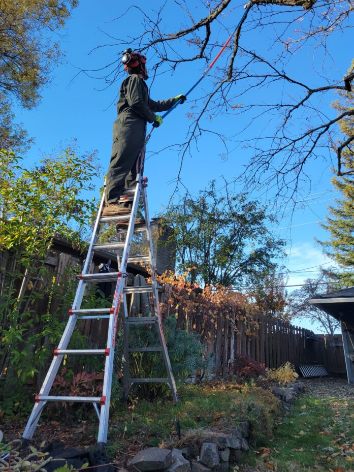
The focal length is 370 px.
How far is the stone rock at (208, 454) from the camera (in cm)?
281.2
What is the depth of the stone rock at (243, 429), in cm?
371.1
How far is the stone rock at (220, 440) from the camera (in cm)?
311.8
